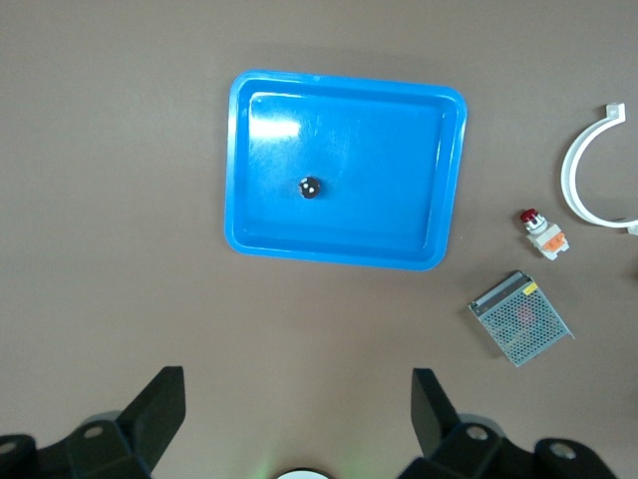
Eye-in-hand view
Find the distance between the spot at pixel (446, 431) and the camera. (in meters) 0.114 metres
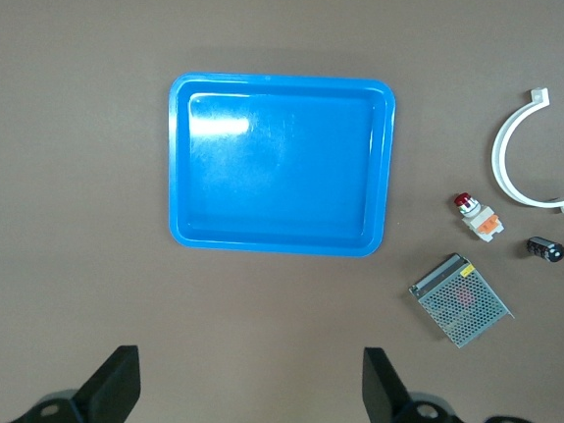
Find the distance between the spot at pixel (192, 312) and the camera. (in meters) 0.648 metres
